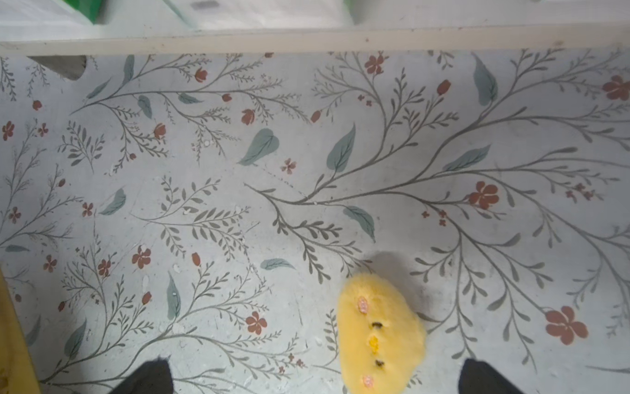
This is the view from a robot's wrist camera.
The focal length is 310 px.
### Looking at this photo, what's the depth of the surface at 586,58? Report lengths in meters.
I'd say 0.18 m.

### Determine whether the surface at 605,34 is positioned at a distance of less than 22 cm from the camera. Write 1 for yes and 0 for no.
1

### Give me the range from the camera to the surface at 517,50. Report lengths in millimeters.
195 mm, roughly.

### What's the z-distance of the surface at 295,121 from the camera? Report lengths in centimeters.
23 cm.

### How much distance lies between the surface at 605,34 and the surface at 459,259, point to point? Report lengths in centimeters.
Approximately 12 cm.

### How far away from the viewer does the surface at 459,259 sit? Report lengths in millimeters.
The camera is 186 mm from the surface at 459,259.

